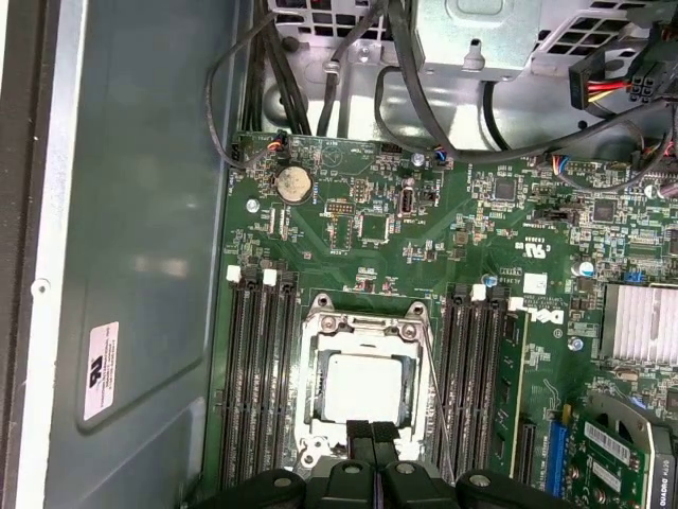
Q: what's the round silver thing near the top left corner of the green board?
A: It's a coin cell battery.
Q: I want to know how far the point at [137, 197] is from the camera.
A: 6.1 inches.
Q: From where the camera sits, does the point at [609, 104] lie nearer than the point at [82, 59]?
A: No.
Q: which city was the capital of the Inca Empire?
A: Cusco was the capital of the Inca Empire.
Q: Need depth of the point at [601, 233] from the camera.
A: 9.5 inches.
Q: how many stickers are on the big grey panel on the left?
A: There is one sticker on it.
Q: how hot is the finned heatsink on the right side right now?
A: Can't tell from a photo.
